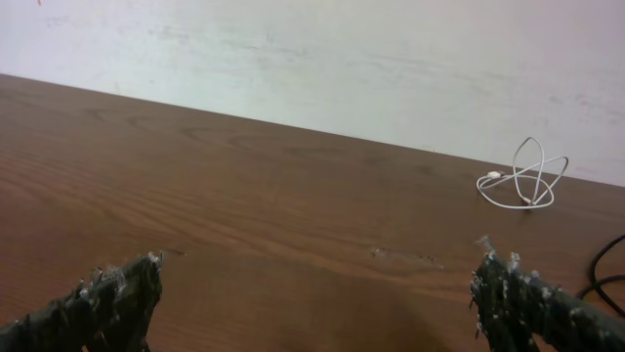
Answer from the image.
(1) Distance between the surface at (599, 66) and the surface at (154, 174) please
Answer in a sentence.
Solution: Taking depth into account, the surface at (599, 66) and the surface at (154, 174) are 68.7 centimeters apart.
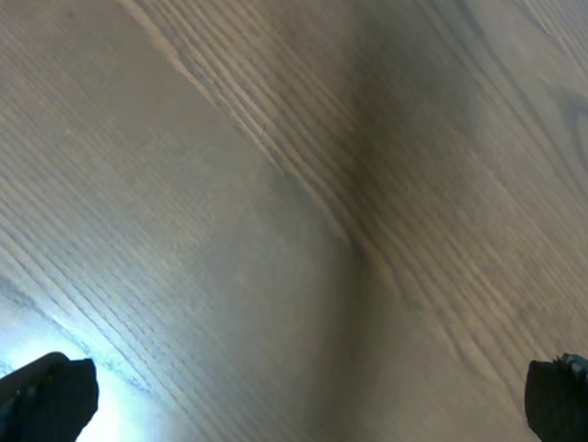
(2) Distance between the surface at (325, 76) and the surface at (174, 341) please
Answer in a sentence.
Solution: Taking depth into account, the surface at (325, 76) and the surface at (174, 341) are 24.2 centimeters apart.
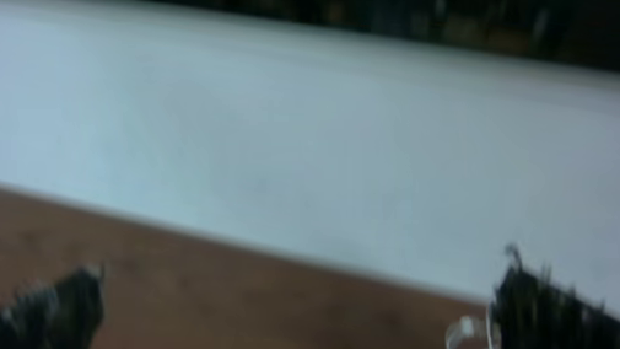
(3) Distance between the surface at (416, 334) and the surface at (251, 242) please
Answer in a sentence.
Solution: Taking depth into account, the surface at (416, 334) and the surface at (251, 242) are 31.1 centimeters apart.
